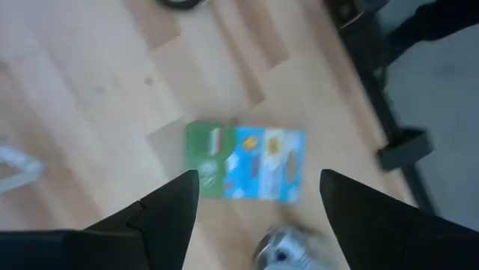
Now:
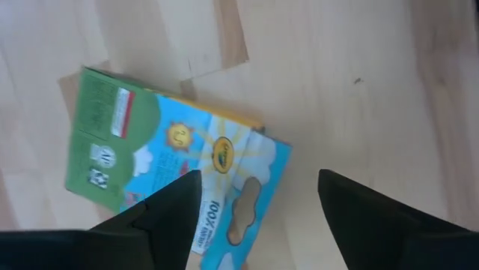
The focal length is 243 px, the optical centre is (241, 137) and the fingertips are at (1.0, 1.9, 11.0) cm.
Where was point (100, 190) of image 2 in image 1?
[210, 187]
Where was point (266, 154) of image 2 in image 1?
[296, 137]
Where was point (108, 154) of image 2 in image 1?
[209, 166]
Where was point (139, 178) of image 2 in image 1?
[232, 172]
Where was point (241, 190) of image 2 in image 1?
[287, 157]
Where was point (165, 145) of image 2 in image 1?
[243, 150]
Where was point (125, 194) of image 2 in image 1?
[225, 184]
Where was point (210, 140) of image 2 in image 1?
[267, 140]
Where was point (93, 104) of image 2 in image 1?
[197, 142]
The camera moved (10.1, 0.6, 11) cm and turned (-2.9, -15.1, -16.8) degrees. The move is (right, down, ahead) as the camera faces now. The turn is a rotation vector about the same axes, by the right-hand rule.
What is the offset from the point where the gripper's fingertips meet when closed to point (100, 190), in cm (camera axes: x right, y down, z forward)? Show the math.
Match in image 1: (210, 187)
Lens distortion: small
Without the rotation = (210, 187) rotated by (2.9, 15.1, 16.8) degrees = (262, 173)
Disparity in x = 262 - 100 = 162 px
Pixels from centre = 262 - 241 = 21 px
Depth = (focal length * move right - pixels from centre * move ahead) / disparity = (243 * 10.1 - 21 * 11) / 162 = (2454.3 - 231) / 162 = 2223.3 / 162 = 13.7 cm
Right of the camera = (x - centre x) * depth / focal length = (100 - 241) * 13.7 / 243 = -7.9 cm
Down from the camera = (y - centre y) * depth / focal length = (190 - 137) * 13.7 / 243 = 3.0 cm
Offset = (right, down, depth) - fingertips = (-7.9, 3.0, 13.7) - (1.0, 1.9, 11.0) = (-8.9, 1.1, 2.7) cm
Would the fingertips close on that exact spot? no
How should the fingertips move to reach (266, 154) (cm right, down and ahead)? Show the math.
Match in image 1: (296, 137)
Lens distortion: small
Without the rotation = (296, 137) rotated by (2.9, 15.1, 16.8) degrees = (368, 152)
Disparity in x = 368 - 266 = 102 px
Pixels from centre = 368 - 241 = 127 px
Depth = (focal length * move right - pixels from centre * move ahead) / disparity = (243 * 10.1 - 127 * 11) / 102 = (2454.3 - 1397) / 102 = 1057.3 / 102 = 10.4 cm
Right of the camera = (x - centre x) * depth / focal length = (266 - 241) * 10.4 / 243 = 1.1 cm
Down from the camera = (y - centre y) * depth / focal length = (154 - 137) * 10.4 / 243 = 0.7 cm
Offset = (right, down, depth) - fingertips = (1.1, 0.7, 10.4) - (1.0, 1.9, 11.0) = (0.1, -1.2, -0.6) cm
Would the fingertips close on that exact spot? maybe
